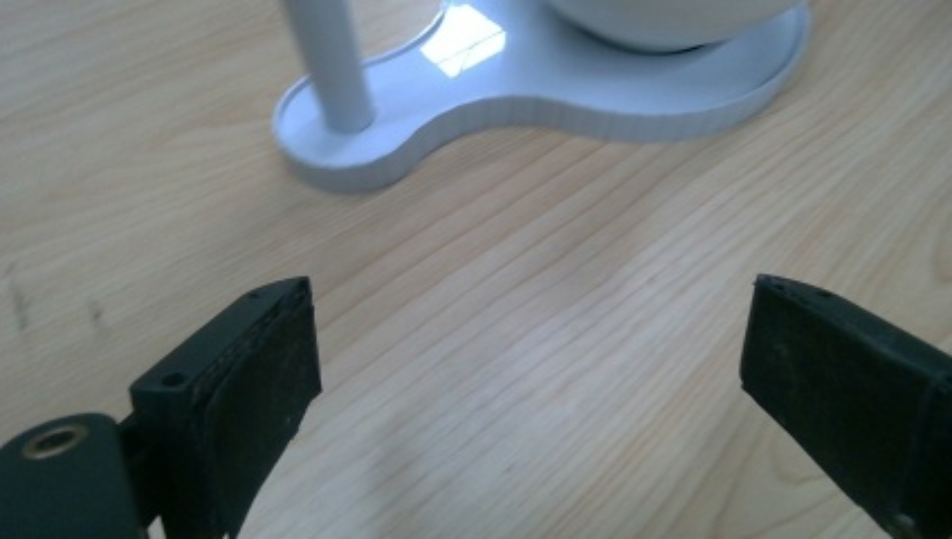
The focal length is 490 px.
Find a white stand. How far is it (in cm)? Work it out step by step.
Pixel: (501, 68)
Edge pixels: (286, 95), (773, 95)
Span in the image = 773 − 286 = 487 px
Real span ≈ 20.1 cm
Depth = focal length × real span / span in the image = 490 × 20.1 / 487 = 20.2 cm
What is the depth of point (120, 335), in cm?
15.9
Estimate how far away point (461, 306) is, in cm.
16.4
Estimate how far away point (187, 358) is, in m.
0.064
